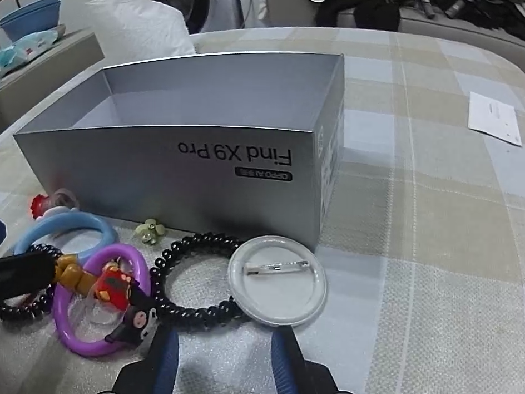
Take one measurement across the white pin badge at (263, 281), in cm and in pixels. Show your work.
Physical size ≈ 4.2 cm
Endpoints: (227, 281), (327, 281)
Size in the image = 327 - 227 = 100 px
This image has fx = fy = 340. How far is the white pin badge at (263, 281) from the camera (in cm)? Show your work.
Distance from the camera = focal length · physical size / size in the image = 340 · 4.2 / 100 = 14.3 cm
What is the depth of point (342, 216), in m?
0.168
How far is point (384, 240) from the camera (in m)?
0.153
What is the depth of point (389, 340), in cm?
12.0
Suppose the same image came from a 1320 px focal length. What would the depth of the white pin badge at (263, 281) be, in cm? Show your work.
Distance from the camera = focal length · physical size / size in the image = 1320 · 4.2 / 100 = 55.4 cm
